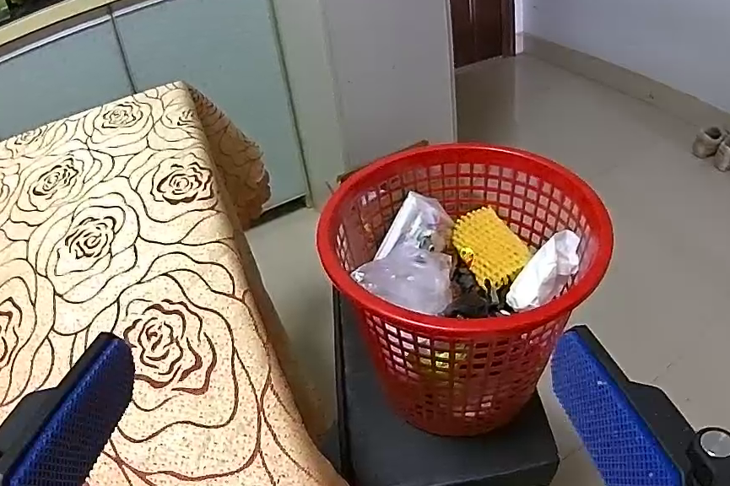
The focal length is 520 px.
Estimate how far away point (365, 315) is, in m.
0.337
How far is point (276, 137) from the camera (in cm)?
138.5
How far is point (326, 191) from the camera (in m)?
1.384
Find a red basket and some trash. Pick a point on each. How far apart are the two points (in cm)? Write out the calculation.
Red basket: at (448, 375), depth: about 32.5 cm
Trash: at (420, 223), depth: about 41.8 cm
Gap in the image plane: about 9.7 cm
Depth gap = 41.8 - 32.5 = 9.3 cm
Total distance = sqrt(gap in the image plane^2 + depth gap^2) = sqrt(9.7^2 + 9.3^2) = 13.4 cm
